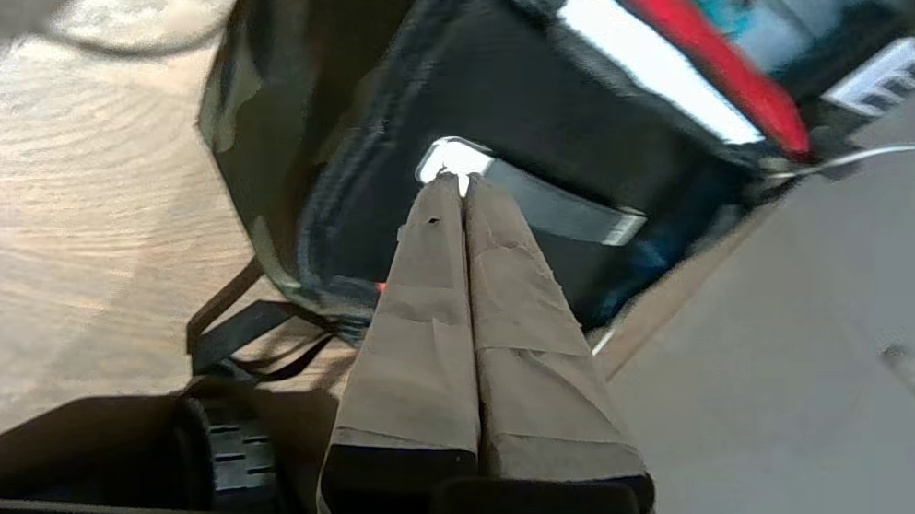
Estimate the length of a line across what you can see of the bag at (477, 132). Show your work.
Physical size: about 37.2 cm
Opposite edges: (202, 132), (804, 132)
Size in the image = 804 - 202 = 602 px
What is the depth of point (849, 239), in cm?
77.3
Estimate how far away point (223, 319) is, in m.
0.508
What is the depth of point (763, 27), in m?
0.538
